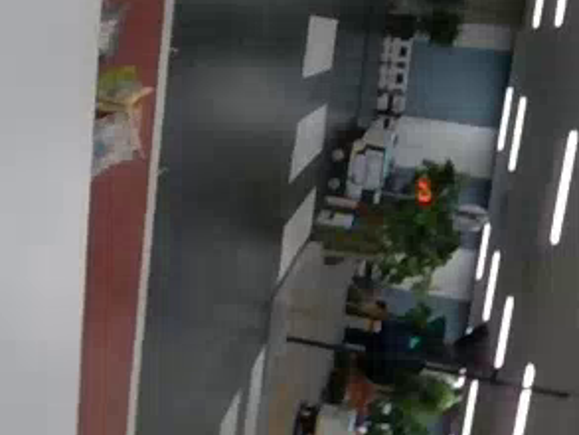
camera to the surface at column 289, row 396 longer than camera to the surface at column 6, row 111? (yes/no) Yes.
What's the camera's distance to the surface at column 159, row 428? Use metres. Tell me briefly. 3.96m from the camera.
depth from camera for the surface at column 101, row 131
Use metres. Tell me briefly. That's 2.02m.
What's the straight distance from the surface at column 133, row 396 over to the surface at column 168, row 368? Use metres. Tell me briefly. Roughly 0.46m in a straight line.
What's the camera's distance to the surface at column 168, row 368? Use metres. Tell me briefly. Somewhere near 3.94m.
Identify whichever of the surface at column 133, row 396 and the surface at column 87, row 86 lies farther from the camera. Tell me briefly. the surface at column 133, row 396
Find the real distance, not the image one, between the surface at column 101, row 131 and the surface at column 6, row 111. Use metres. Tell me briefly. approx 1.64m
